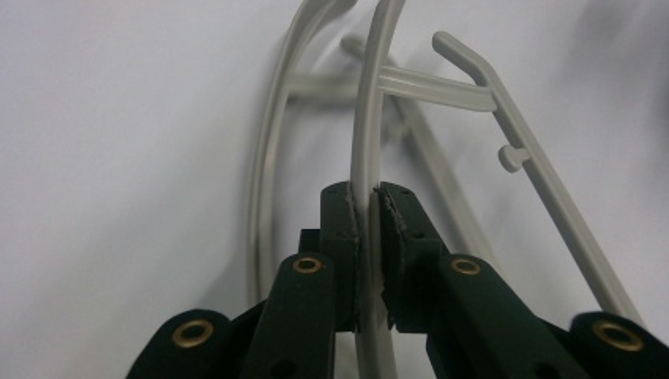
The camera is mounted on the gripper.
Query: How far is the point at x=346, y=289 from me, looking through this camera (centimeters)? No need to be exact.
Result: approximately 8cm
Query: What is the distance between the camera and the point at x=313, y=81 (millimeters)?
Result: approximately 185mm
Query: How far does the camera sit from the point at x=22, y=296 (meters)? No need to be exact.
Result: approximately 0.14m
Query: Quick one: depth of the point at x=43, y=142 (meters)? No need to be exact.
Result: approximately 0.16m
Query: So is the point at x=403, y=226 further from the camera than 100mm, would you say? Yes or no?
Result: no
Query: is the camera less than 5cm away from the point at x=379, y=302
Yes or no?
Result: no
